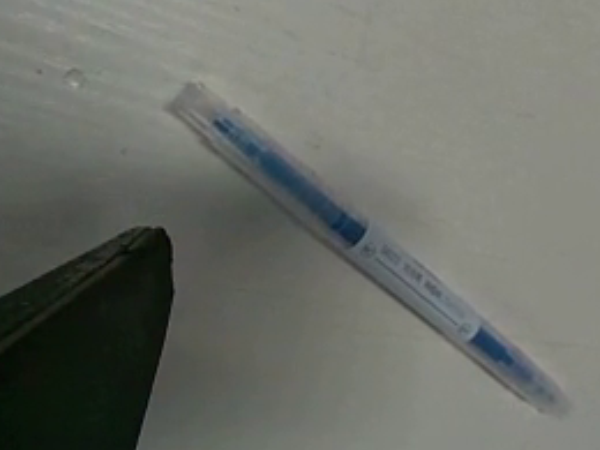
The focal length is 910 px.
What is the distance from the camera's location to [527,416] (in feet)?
0.89

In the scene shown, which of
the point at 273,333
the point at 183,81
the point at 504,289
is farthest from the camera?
the point at 504,289

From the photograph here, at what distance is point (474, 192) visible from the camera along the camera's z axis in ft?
0.76

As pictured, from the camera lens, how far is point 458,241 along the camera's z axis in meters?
0.24

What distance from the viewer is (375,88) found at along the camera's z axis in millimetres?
209

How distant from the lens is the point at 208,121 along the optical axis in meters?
0.20

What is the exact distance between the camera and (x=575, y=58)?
226 mm

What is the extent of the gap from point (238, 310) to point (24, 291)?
0.10 meters

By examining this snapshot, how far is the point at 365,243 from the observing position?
22.5 centimetres

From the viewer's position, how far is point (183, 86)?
0.19 m

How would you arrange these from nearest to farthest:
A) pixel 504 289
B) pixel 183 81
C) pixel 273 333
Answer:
pixel 183 81
pixel 273 333
pixel 504 289

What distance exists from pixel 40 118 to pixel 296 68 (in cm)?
5.4

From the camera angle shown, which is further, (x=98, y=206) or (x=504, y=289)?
(x=504, y=289)

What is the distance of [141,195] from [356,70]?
54mm

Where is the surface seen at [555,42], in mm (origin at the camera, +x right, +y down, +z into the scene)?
(64, -46, 221)

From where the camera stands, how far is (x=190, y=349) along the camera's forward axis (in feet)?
0.72

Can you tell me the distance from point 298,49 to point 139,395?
3.44 inches

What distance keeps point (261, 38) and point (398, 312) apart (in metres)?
0.08

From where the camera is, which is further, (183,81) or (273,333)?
(273,333)

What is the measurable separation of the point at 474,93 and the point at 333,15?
0.04m

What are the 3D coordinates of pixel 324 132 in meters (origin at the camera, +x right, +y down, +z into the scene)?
(0.006, -0.021, 0.209)

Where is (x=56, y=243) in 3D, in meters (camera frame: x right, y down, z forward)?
(-0.050, 0.003, 0.197)
